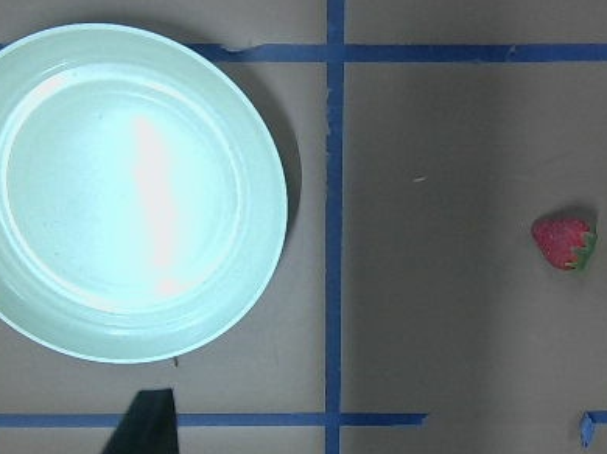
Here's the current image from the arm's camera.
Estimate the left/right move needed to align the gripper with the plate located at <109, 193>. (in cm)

15.4cm left.

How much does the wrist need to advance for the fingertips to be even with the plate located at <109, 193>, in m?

0.272m.

